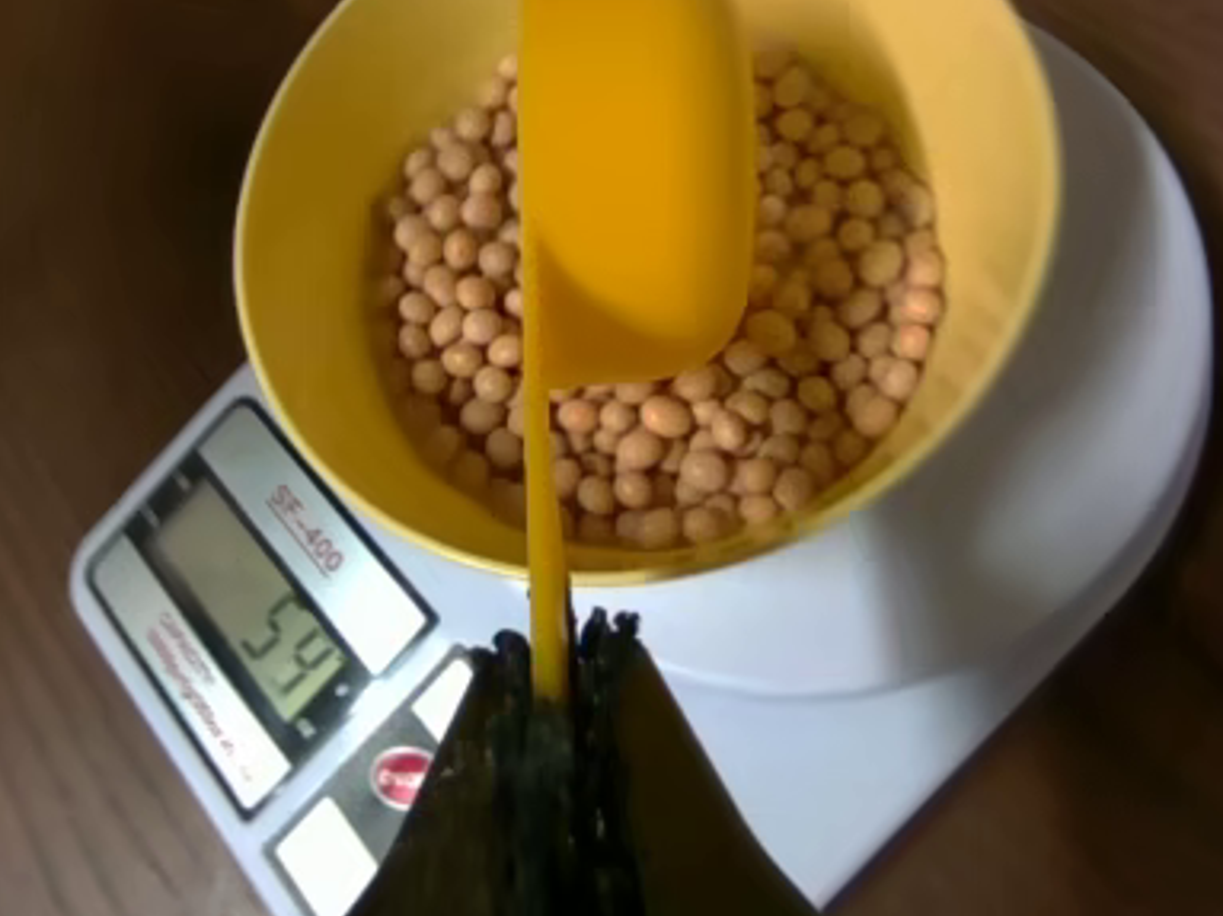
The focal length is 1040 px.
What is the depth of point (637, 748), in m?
0.07
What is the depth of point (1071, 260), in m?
0.17
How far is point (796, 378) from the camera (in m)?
0.17
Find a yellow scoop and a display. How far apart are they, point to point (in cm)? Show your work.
Yellow scoop: pixel (640, 116), depth ≈ 12.5 cm
Display: pixel (276, 636), depth ≈ 20.6 cm
Offset across the image ≈ 10.6 cm
Depth offset = 20.6 - 12.5 = 8.1 cm
Distance = sqrt(offset across the image^2 + depth offset^2) = sqrt(10.6^2 + 8.1^2) = 13.3 cm
